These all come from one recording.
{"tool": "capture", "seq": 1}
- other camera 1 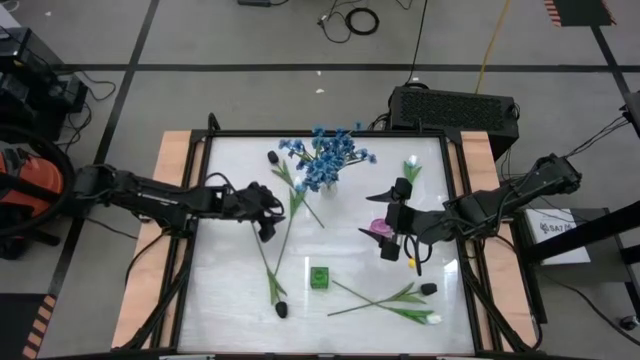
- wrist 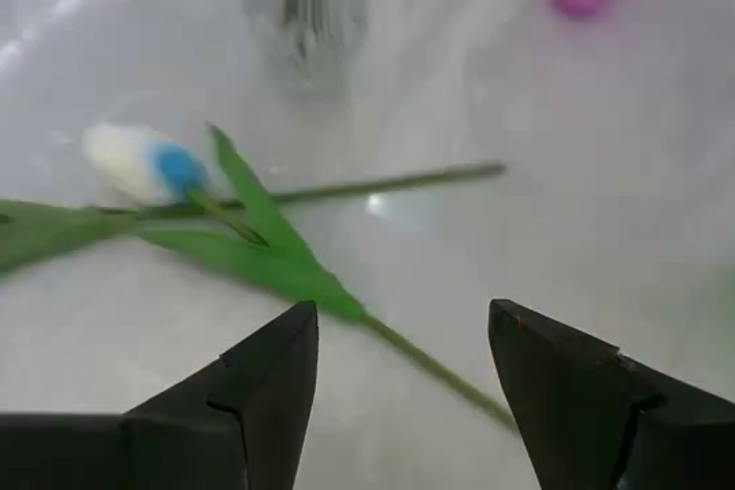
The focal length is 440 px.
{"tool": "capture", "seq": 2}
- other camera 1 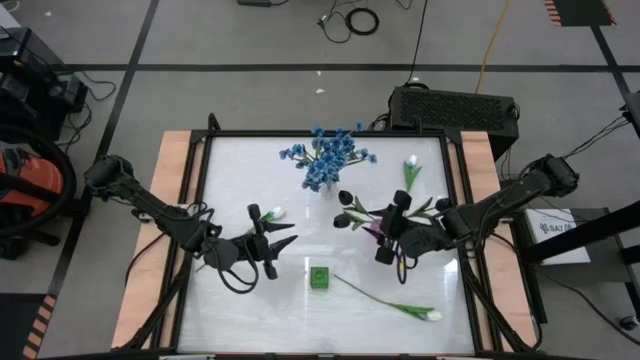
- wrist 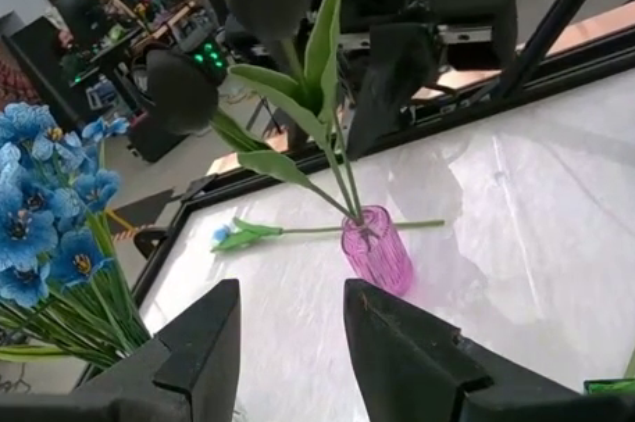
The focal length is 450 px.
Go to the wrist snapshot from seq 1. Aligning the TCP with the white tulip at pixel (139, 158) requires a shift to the left.
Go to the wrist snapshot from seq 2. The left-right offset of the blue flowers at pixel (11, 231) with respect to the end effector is 106 millimetres to the left.
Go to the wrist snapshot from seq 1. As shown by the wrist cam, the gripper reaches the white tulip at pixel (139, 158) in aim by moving up.
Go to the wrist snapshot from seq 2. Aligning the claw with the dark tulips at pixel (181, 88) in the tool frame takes 45 millimetres to the left and 44 millimetres up.
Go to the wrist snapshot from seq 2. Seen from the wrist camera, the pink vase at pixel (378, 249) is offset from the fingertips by 100 millimetres to the right.
